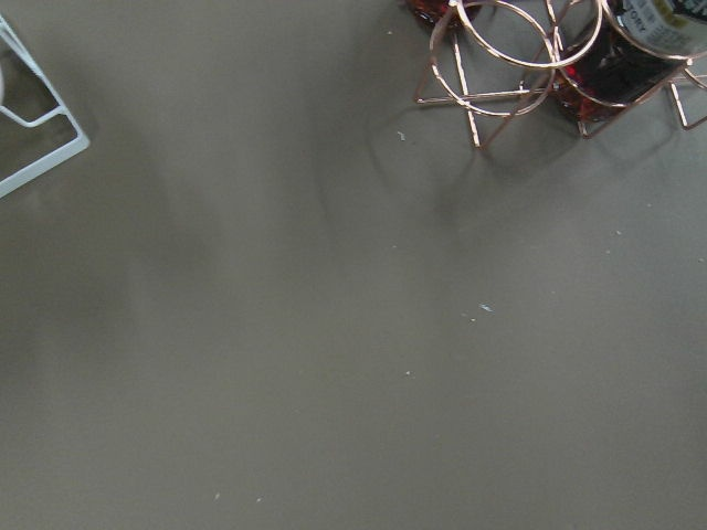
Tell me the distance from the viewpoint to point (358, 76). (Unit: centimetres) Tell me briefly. Maybe 39.7 cm.
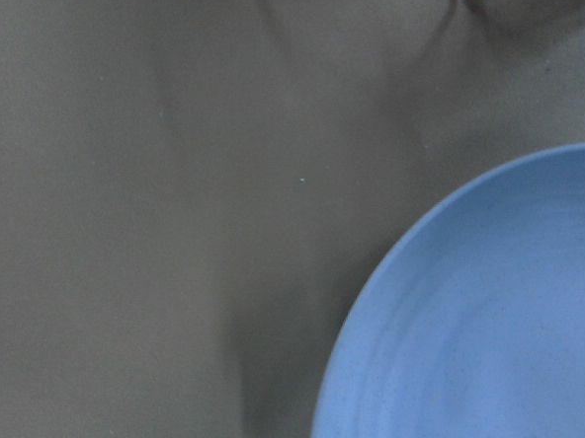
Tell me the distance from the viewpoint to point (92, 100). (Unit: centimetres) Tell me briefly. Maybe 17.1 cm.
